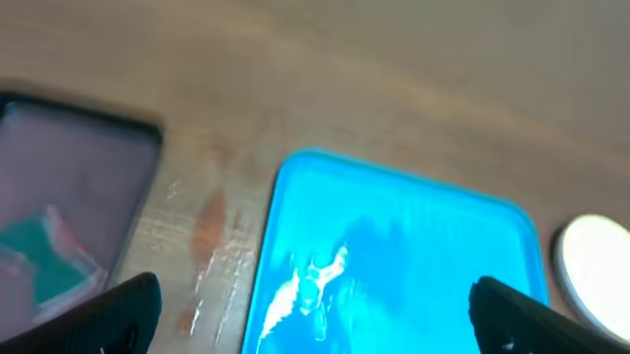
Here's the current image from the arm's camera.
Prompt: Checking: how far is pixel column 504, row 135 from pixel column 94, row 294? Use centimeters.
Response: 67.0

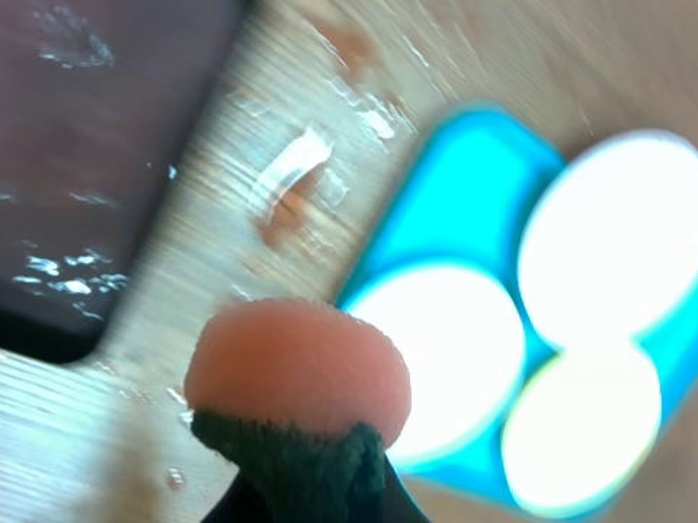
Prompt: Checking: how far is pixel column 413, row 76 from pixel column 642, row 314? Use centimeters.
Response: 31.6

